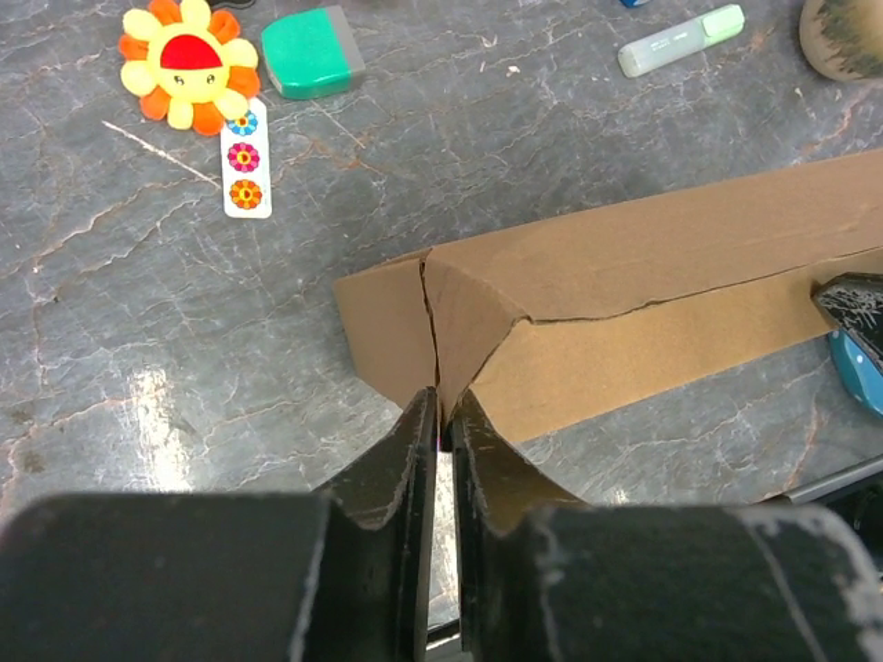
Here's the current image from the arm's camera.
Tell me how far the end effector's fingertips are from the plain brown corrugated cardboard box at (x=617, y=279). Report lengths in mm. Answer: Roughly 56 mm.
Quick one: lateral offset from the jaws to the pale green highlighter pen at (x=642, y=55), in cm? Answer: Should be 14.2 cm right.
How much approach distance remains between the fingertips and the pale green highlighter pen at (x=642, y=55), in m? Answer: Still 0.321 m.
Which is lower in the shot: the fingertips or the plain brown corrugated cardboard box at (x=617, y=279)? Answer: In the shot, the fingertips appear lower than the plain brown corrugated cardboard box at (x=617, y=279).
